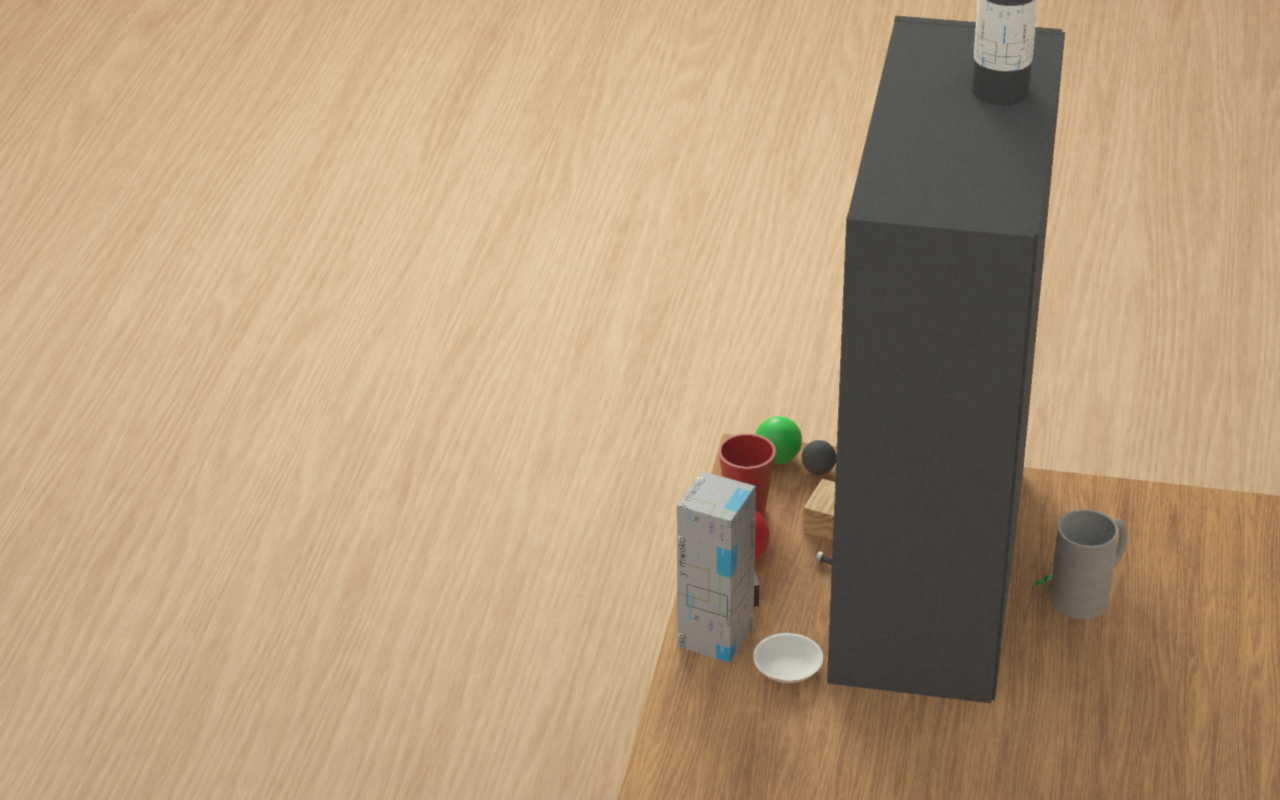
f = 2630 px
Q: Am I right that the bowl is wider than 0.57 ft? (Y/N)
A: N.
Q: How wide must the gripper open to fit around the box at column 715, row 566? Reply in plain English.
A: Around 0.3 ft across.
Q: How far is the cup at column 749, row 463 from where the picture was taken? Reply in plain English.
A: Estimated at 10.3 ft.
